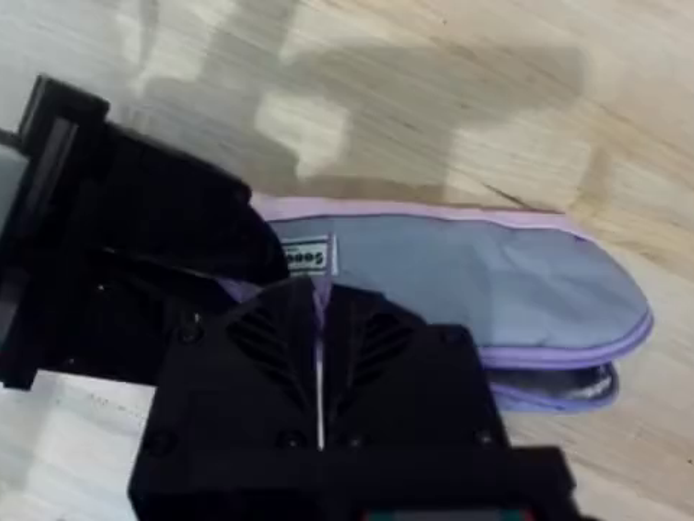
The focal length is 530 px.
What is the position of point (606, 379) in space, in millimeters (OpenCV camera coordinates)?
(119, 55, 251)

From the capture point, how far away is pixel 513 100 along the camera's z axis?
299 mm

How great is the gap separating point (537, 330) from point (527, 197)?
0.344 ft

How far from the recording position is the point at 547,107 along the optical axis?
0.301 meters

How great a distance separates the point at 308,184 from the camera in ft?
1.013

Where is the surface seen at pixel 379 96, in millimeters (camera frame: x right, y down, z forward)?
(18, -92, 297)

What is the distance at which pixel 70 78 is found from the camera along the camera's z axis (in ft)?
0.954

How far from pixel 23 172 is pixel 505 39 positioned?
249 millimetres

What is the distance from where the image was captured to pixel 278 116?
0.980 ft

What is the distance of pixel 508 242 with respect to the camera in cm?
26.3

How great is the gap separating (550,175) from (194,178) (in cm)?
21.2

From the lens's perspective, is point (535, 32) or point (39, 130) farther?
point (535, 32)

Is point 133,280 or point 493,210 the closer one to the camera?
point 133,280

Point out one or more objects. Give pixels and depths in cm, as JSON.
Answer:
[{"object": "bag", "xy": [483, 282], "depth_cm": 24.5}]

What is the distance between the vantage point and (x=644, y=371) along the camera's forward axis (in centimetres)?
34.2

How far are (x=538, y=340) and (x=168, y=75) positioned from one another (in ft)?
0.777

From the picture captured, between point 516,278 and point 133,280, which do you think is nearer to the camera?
point 133,280

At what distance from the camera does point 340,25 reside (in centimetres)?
28.7
